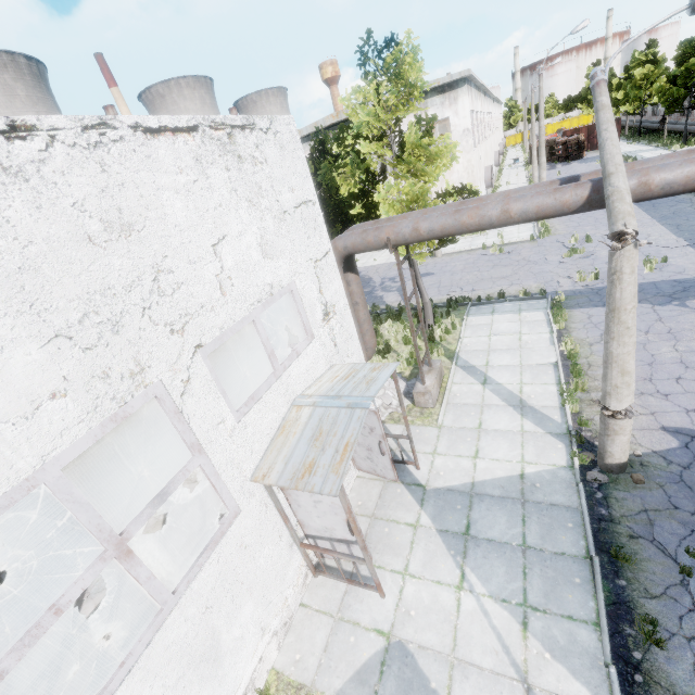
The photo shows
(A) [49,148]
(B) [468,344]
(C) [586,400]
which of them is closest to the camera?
(A) [49,148]

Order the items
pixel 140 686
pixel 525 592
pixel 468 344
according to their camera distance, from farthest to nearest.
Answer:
pixel 468 344 → pixel 525 592 → pixel 140 686

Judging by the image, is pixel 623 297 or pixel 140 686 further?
pixel 623 297

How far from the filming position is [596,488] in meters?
6.93

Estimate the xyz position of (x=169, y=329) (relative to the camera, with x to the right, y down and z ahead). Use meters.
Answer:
(-2.25, -0.23, 4.41)

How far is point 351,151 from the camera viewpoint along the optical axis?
1152 cm

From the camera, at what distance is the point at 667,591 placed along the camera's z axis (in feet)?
17.3

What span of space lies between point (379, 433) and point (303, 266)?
394cm

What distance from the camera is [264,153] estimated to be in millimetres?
6191

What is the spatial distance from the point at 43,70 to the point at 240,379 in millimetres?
108139

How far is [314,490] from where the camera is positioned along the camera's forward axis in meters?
4.95

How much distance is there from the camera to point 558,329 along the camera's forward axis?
39.8 feet

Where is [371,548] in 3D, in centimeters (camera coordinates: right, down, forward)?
(50, 412, 711)

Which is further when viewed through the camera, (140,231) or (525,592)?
(525,592)

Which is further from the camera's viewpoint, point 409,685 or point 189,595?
point 409,685

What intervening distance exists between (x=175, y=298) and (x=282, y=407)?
2.75 metres

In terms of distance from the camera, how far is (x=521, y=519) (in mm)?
6797

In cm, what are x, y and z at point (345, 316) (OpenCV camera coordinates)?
(-4, -78, 873)

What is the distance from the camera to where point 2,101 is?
68.1 meters

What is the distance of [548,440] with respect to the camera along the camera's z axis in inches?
324

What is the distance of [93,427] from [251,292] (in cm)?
295

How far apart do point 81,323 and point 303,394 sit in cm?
388

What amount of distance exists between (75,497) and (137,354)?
60.9 inches
